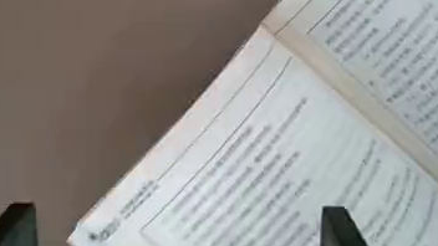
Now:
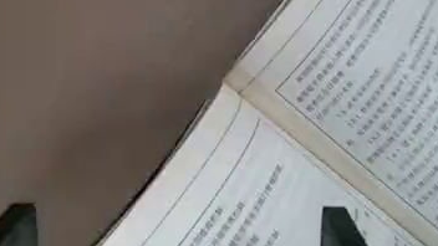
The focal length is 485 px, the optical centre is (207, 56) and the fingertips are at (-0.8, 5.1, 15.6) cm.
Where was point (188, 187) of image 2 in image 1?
[222, 109]
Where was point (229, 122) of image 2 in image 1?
[262, 58]
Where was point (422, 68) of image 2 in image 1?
out of view
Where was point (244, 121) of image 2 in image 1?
[276, 58]
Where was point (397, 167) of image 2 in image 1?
[415, 107]
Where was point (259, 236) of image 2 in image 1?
[282, 154]
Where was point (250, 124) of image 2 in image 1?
[281, 62]
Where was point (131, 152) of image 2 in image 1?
[177, 81]
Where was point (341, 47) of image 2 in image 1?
out of view
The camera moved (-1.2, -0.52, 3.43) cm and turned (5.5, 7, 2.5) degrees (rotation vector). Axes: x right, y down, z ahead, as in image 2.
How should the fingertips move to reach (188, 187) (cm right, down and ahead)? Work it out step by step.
Same point in image 1: (222, 109)
Lens distortion: small
Corrected for the turn = (222, 109) rotated by (-5.5, -7, -2.5) degrees = (166, 158)
Disparity in y = 158 - 187 = -29 px
Pixels from centre = 158 - 56 = 102 px
Depth = (focal length · move down - pixels from centre · move ahead) / disparity = (485 · (-0.52) - 102 · 3.43) / (-29) = (-252.2 - 349.86) / (-29) = -602.06 / (-29) = 20.8 cm
Right of the camera = (x - centre x) · depth / focal length = (188 - 207) · 20.8 / 485 = -0.8 cm
Down from the camera = (y - centre y) · depth / focal length = (187 - 56) · 20.8 / 485 = 5.6 cm
Offset = (right, down, depth) - fingertips = (-0.8, 5.6, 20.8) - (-0.8, 5.1, 15.6) = (0.0, 0.5, 5.2) cm
Would the fingertips close on that exact spot? no
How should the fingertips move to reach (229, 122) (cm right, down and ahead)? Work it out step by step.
Same point in image 1: (262, 58)
Lens distortion: small
Corrected for the turn = (262, 58) rotated by (-5.5, -7, -2.5) degrees = (204, 103)
Disparity in x = 204 - 229 = -25 px
Pixels from centre = 204 - 207 = -3 px
Depth = (focal length · move right - pixels from centre · move ahead) / disparity = (485 · (-1.2) - (-3) · 3.43) / (-25) = (-582 - (-10.29)) / (-25) = -571.71 / (-25) = 22.9 cm
Right of the camera = (x - centre x) · depth / focal length = (229 - 207) · 22.9 / 485 = 1.0 cm
Down from the camera = (y - centre y) · depth / focal length = (122 - 56) · 22.9 / 485 = 3.1 cm
Offset = (right, down, depth) - fingertips = (1.0, 3.1, 22.9) - (-0.8, 5.1, 15.6) = (1.8, -2.0, 7.3) cm
Would the fingertips close on that exact spot? no
